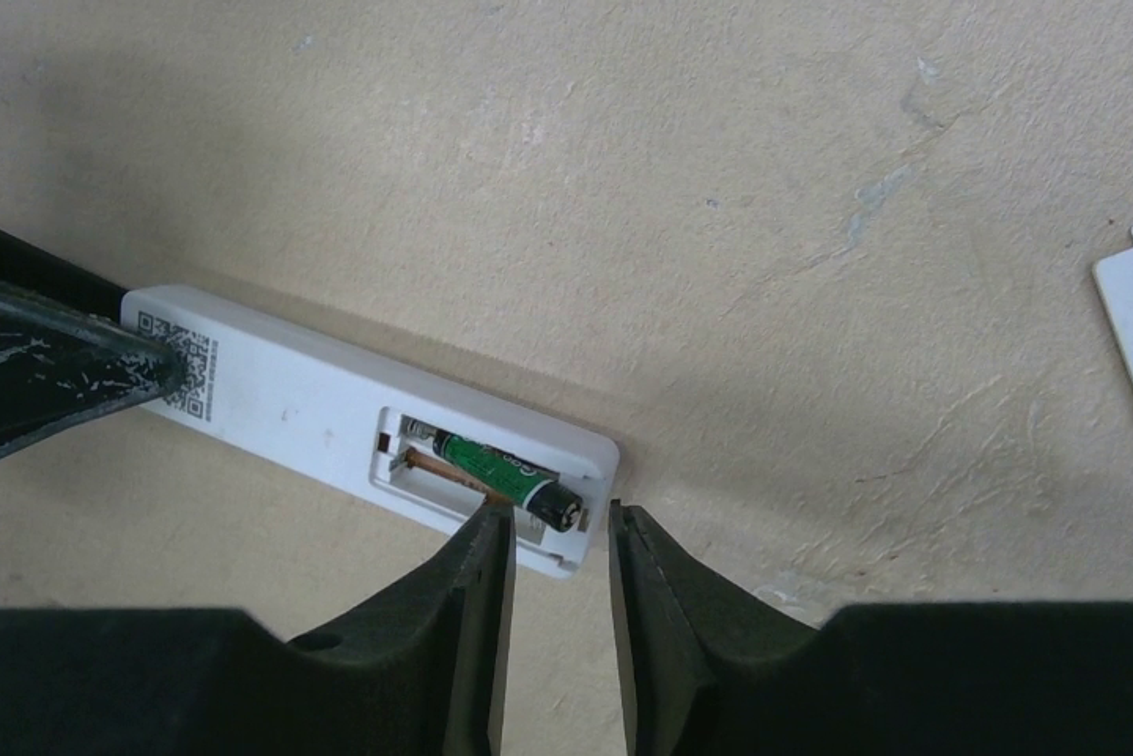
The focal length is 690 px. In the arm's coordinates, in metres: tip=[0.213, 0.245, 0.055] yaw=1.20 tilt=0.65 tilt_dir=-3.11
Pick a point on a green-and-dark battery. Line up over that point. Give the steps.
Green-and-dark battery: at (496, 468)
Spot straight below the gripper: (587, 476)
Offset right in the picture ≈ -0.022 m
Offset up in the picture ≈ 0.001 m
Picture right, in the arm's axes = (cos(yaw), sin(yaw)) = (cos(1.20), sin(1.20)) = (0.362, 0.932)
Picture up, in the arm's axes = (-sin(yaw), cos(yaw)) = (-0.932, 0.362)
Move = offset right · picture right + offset up · picture up = -0.022 · (0.362, 0.932) + 0.001 · (-0.932, 0.362) = (-0.009, -0.020) m
New position = tip + move = (0.213, 0.245) + (-0.009, -0.020) = (0.204, 0.225) m
Distance to move = √((-0.009)² + (-0.020)²) = 0.022 m
Lined up already (within 0.02 m)? 0.022 ≥ 0.02, so no
